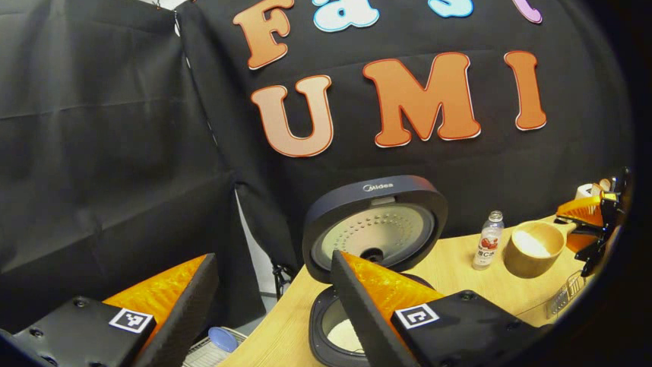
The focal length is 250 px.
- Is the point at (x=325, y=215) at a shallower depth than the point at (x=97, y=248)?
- Yes.
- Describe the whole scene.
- A light wooden table stands in front of black cloth decorated with large colourful letters, some of them spelling UMI. On the table are a dark cooker with its lid open, a small clear bottle with a red and white label, and a wooden cup. Two orange-and-black gripper fingers are in the foreground, and another orange and black device is at the right edge.
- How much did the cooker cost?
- The photo can't show what the cooker cost.
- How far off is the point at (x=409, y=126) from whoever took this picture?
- 28.6 inches.
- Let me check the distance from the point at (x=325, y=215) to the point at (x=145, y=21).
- 46.7 inches.
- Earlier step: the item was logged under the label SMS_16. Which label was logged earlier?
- The label logged earlier was SMS_16.
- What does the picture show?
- A gripper with two orange-and-black fingers reaches towards a wooden table holding an open Midea cooker, a small bottle and a wooden cup.
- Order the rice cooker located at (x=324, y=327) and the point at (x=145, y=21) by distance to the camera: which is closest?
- The rice cooker located at (x=324, y=327).
